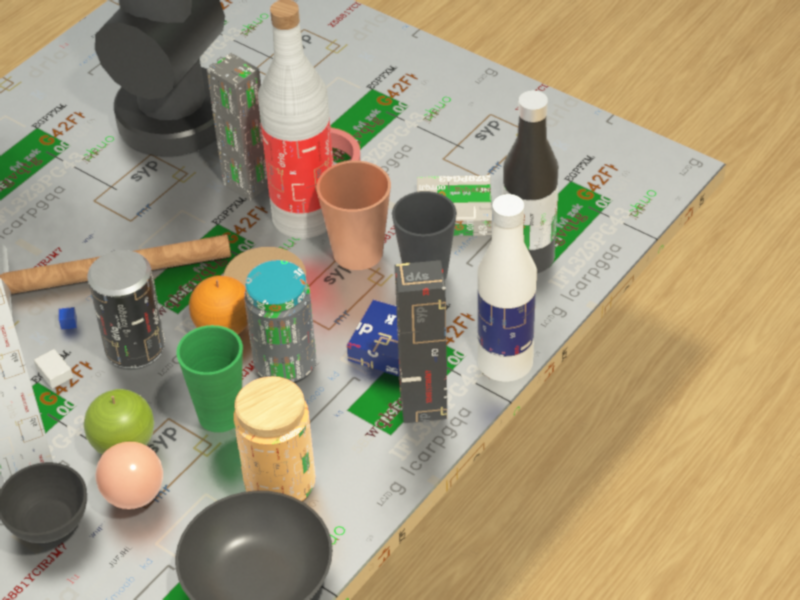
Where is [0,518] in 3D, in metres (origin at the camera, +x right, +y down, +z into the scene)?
(-0.391, 0.214, 1.694)

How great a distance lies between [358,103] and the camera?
2163 millimetres

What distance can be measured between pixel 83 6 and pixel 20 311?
1.87 metres

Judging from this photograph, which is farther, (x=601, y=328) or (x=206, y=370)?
(x=601, y=328)

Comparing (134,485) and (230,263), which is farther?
(230,263)

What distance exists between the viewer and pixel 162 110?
2089mm

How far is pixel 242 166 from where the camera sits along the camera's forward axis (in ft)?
6.60

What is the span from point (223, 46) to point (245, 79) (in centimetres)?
33.6

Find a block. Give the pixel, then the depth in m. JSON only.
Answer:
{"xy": [67, 318], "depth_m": 1.904}

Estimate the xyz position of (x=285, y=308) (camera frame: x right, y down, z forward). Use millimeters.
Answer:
(-117, 9, 1767)

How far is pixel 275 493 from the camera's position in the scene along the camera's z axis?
170.2cm

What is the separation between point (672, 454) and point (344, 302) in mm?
1046

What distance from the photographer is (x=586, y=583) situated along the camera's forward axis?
2649mm

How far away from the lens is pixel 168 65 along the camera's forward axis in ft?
6.55

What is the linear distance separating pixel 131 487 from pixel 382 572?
102.8 cm

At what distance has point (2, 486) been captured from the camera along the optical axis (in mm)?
1721

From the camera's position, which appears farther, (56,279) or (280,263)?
(56,279)

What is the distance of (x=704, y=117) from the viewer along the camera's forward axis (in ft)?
11.07
